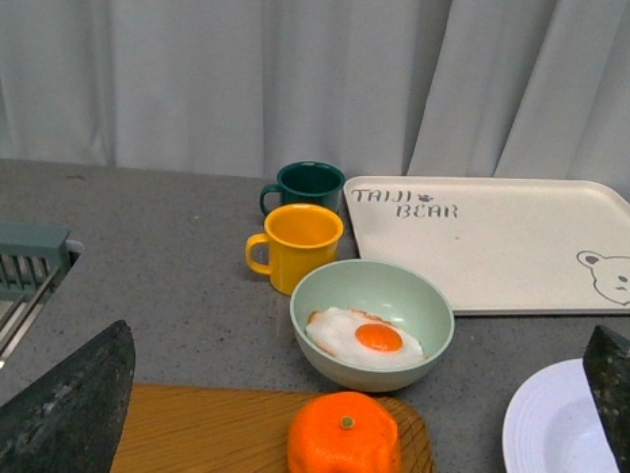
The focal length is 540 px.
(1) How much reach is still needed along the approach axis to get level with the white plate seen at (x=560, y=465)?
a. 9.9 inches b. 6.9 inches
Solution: b
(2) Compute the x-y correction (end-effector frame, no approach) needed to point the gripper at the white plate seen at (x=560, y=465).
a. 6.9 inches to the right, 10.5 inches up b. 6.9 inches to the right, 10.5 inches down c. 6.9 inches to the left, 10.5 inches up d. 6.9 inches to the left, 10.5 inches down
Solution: b
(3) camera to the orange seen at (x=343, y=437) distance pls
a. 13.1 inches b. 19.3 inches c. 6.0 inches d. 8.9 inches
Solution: a
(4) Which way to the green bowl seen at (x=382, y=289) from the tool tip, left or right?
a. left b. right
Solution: b
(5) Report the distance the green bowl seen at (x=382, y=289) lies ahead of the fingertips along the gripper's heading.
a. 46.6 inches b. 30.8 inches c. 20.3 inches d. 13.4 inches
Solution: d
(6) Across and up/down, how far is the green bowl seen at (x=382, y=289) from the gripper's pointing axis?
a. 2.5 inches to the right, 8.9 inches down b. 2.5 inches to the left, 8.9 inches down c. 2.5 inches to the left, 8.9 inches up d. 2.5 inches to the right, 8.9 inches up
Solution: a
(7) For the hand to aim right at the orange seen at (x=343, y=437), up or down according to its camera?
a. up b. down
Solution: b
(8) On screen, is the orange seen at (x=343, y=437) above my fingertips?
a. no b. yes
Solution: a
